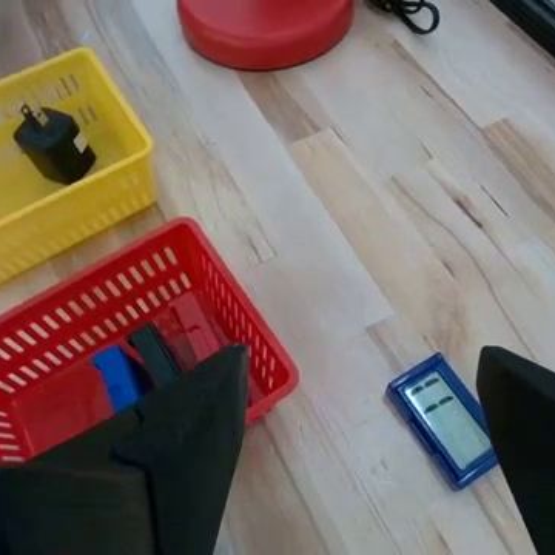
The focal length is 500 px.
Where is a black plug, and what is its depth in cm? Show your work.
Pixel: (53, 147)
Opposite edges: (31, 159), (75, 122)
Span in pixels = √((75 − 31)² + (159 − 122)²) = 57 px
Real span ≈ 3.9 cm
Depth = focal length × real span / span in pixels = 500 × 3.9 / 57 = 34.2 cm
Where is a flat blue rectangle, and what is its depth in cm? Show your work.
Pixel: (441, 420)
Opposite edges: (411, 368), (485, 473)
Span in pixels = √((485 − 411)² + (473 − 368)²) = 128 px
Real span ≈ 6.2 cm
Depth = focal length × real span / span in pixels = 500 × 6.2 / 128 = 24.2 cm
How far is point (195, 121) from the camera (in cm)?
37.8
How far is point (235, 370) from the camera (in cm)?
9.3
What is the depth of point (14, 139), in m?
0.32
